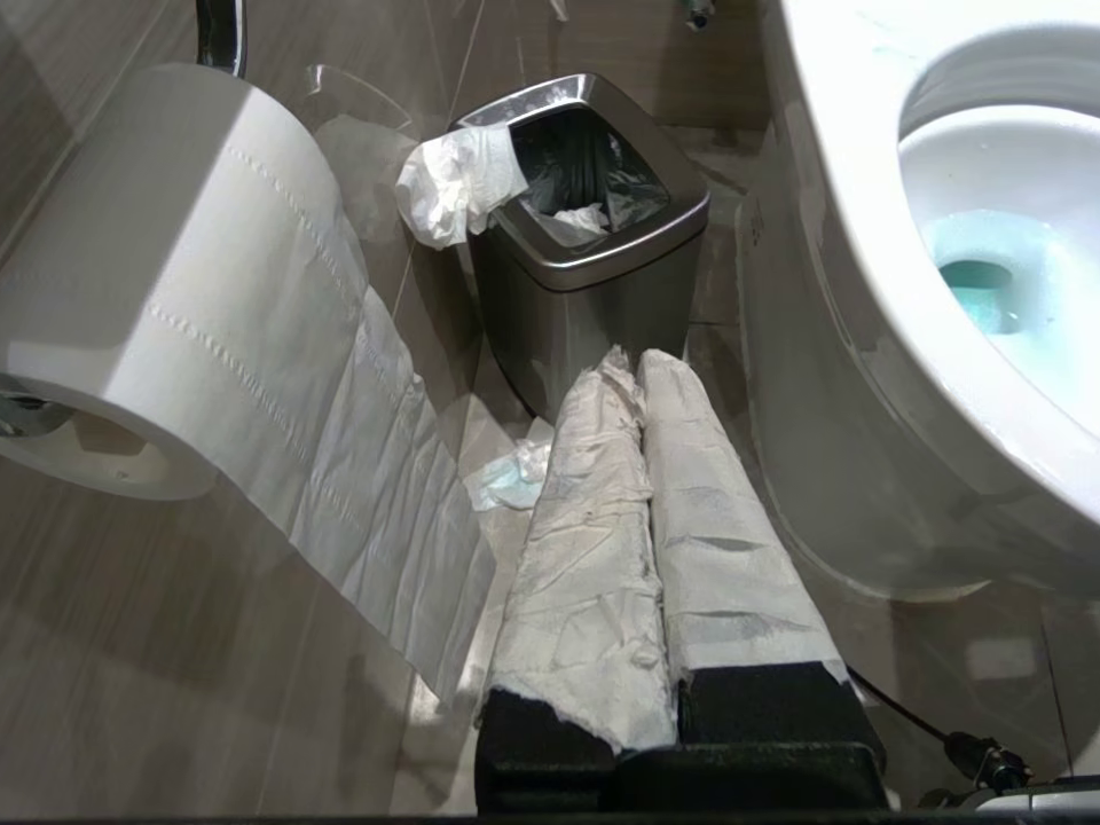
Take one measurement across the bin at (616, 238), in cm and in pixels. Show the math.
Real size ≈ 21.9 cm
Endpoints: (473, 264), (706, 222)
Size in the image = √((706 - 473)² + (264 - 222)²) = 237 px
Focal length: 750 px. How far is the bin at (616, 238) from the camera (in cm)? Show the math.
Distance = focal length · real size / size in the image = 750 · 21.9 / 237 = 69.3 cm
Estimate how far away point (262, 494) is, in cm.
20.5
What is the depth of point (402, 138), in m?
0.582
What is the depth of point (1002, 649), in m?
0.711
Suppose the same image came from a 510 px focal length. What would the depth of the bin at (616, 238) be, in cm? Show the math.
Distance = focal length · real size / size in the image = 510 · 21.9 / 237 = 47.1 cm
